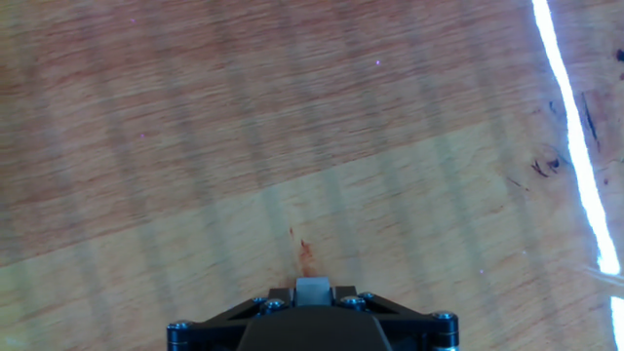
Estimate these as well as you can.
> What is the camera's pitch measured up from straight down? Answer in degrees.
about 5 degrees
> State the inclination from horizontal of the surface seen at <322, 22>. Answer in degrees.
about 0 degrees
